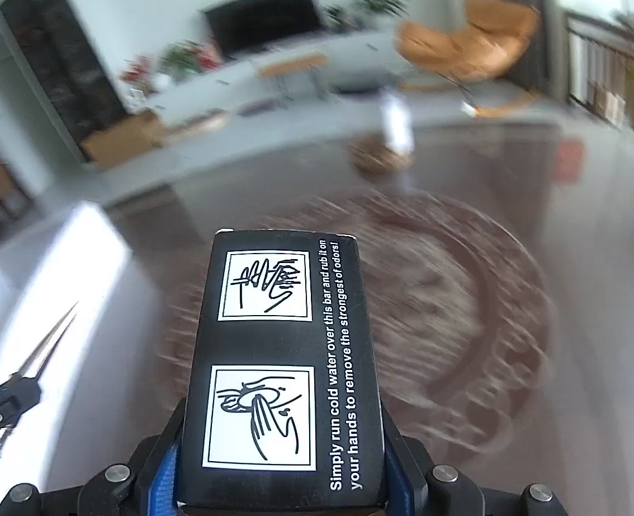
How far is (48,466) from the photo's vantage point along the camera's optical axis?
0.713 feet

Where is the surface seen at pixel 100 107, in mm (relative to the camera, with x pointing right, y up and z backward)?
(-1931, 1520, -2544)

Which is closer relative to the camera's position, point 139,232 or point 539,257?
point 539,257

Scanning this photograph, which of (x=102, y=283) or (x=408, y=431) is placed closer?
(x=408, y=431)

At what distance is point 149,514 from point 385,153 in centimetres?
44.5

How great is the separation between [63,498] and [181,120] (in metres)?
3.119

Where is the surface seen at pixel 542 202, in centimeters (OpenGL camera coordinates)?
(26.4, 7.6, -33.9)

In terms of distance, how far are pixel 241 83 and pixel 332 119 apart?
3.310 ft

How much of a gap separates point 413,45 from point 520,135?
63.02 inches

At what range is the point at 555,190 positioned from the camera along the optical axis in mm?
350

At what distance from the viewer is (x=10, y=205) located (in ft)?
9.082

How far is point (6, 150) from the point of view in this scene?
8.466 ft

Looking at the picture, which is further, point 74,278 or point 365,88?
point 365,88

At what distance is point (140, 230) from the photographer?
0.489 meters

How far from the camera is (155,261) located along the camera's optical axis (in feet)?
1.356

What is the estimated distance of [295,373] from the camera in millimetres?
96

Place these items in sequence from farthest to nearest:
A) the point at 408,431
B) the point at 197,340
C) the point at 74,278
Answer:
the point at 74,278 → the point at 408,431 → the point at 197,340

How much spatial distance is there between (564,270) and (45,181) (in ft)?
14.953

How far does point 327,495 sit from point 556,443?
194mm

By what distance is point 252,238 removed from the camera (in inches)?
5.09

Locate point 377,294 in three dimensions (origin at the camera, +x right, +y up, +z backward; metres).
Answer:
(0.052, -0.030, -0.294)

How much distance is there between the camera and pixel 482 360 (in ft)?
0.742

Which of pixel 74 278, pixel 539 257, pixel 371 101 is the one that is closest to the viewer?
pixel 539 257
